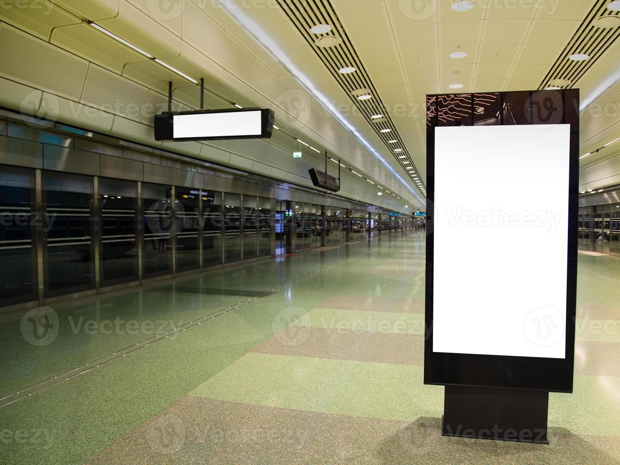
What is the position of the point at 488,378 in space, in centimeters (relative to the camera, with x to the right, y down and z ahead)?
(126, 103, 270)

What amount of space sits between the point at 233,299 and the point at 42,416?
181 inches

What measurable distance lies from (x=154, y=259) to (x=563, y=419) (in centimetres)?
1023

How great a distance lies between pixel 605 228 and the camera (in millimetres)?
19393

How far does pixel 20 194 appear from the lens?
23.7ft

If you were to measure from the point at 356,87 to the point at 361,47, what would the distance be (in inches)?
82.7

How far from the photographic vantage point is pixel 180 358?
14.5 feet

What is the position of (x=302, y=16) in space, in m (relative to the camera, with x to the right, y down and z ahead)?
(-0.11, -3.34, 6.02)

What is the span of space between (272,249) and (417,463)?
14.3 m

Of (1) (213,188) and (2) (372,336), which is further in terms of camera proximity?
(1) (213,188)

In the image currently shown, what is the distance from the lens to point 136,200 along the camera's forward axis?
9.30m

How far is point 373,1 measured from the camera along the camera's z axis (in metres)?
5.51

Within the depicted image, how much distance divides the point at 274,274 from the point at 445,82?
665cm

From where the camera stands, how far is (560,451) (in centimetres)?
254

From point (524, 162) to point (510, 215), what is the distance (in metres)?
0.37

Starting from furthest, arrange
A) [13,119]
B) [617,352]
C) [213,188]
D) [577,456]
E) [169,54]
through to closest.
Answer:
[213,188], [13,119], [169,54], [617,352], [577,456]

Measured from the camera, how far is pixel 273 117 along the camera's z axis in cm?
625

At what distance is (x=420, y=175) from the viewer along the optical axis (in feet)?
91.2

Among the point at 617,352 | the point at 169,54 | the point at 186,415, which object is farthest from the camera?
the point at 169,54

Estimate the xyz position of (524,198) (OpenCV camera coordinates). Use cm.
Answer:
(147, -23, 261)

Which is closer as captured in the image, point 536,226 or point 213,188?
point 536,226

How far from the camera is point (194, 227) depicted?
11.5m

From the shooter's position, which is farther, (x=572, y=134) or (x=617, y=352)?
(x=617, y=352)
